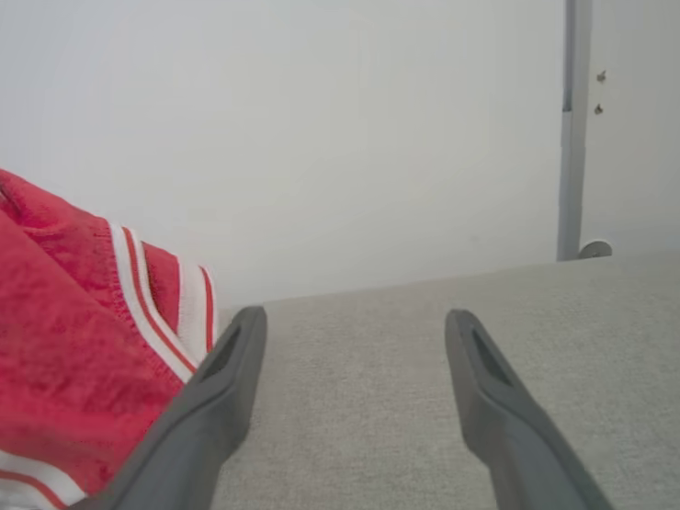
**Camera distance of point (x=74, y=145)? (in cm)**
51.0 centimeters.

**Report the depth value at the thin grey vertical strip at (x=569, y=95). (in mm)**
493 millimeters.

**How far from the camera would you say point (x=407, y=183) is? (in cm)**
52.7 centimeters.

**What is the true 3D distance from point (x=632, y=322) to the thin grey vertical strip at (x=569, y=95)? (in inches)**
12.0 inches.

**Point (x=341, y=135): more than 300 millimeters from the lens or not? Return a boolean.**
True

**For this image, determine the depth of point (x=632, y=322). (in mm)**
295 millimeters.

